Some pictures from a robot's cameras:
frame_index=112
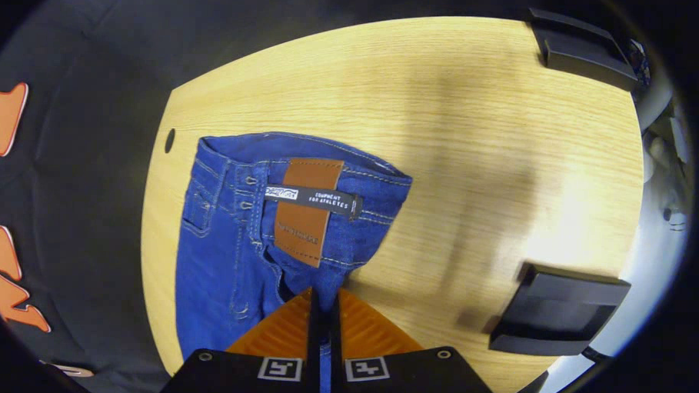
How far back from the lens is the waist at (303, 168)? 0.146 meters.
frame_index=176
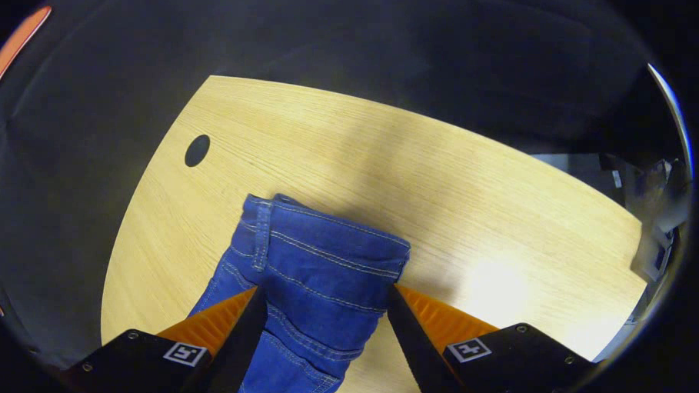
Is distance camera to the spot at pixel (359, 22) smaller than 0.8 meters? Yes.
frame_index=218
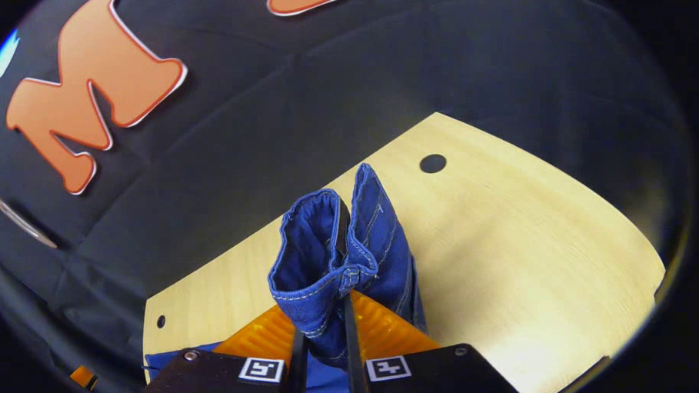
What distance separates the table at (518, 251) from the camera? 0.276 meters.
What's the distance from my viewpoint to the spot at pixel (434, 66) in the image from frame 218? 0.463 meters.
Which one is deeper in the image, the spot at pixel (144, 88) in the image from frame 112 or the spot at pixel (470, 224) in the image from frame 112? The spot at pixel (144, 88) in the image from frame 112.
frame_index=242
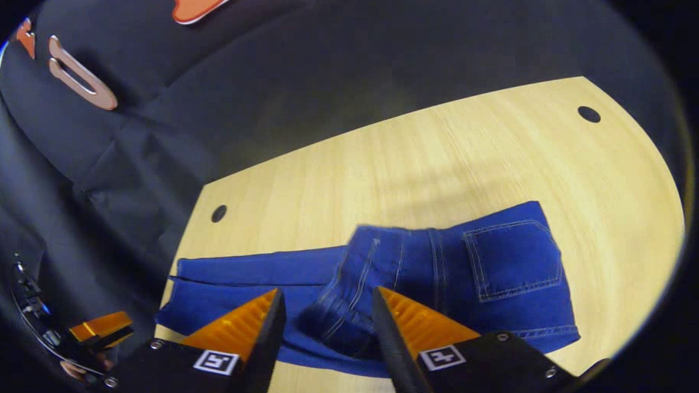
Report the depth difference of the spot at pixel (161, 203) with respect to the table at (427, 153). 0.202 meters.
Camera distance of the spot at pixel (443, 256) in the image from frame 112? 0.129 meters.
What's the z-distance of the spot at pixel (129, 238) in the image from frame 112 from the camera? 0.422 meters.
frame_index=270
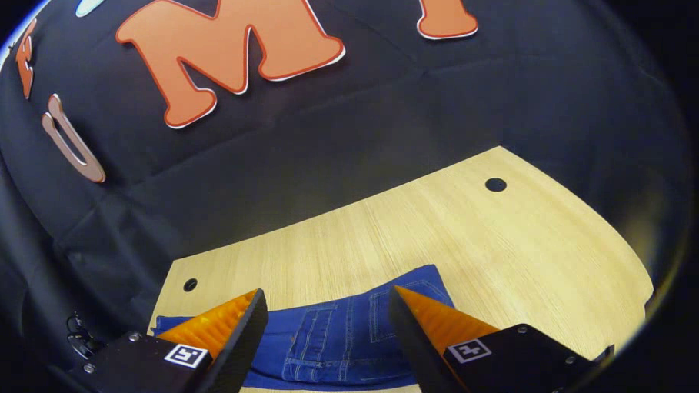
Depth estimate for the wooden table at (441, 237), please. 0.468 meters.
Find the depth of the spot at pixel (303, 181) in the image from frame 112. 0.143 meters.
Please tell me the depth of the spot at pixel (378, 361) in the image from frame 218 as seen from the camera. 0.067 meters.
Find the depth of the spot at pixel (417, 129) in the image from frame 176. 0.211 meters.
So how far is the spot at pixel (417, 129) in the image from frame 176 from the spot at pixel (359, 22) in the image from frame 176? 0.356 meters.
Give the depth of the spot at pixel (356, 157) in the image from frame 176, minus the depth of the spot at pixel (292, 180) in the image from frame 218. -0.283 meters.
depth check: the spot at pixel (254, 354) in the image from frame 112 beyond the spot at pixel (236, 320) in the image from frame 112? No.
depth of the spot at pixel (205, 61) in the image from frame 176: 0.340 meters.
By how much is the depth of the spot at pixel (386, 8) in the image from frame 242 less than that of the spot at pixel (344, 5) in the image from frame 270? 0.040 meters.
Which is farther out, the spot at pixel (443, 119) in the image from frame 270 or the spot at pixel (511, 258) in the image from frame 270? The spot at pixel (443, 119) in the image from frame 270.
